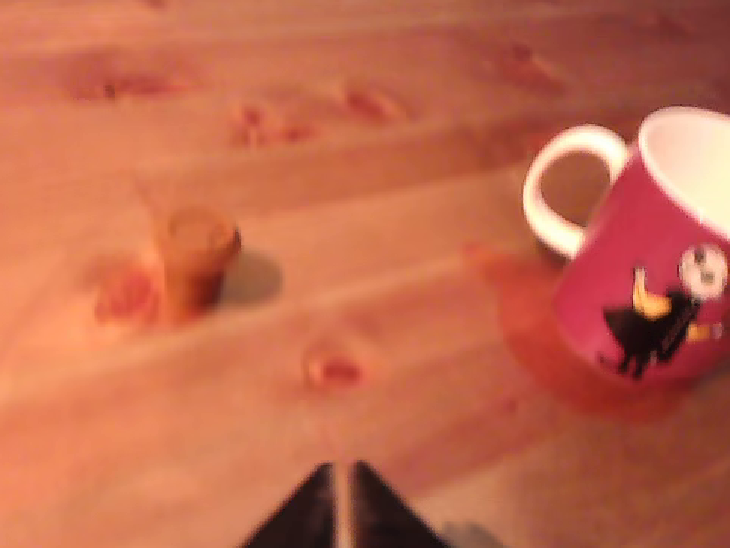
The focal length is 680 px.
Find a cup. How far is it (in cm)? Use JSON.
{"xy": [673, 250], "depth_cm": 23.3}
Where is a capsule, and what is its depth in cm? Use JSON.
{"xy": [196, 259], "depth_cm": 23.4}
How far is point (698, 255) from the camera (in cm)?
22.8
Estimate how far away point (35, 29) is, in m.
0.349
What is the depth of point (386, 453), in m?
0.238
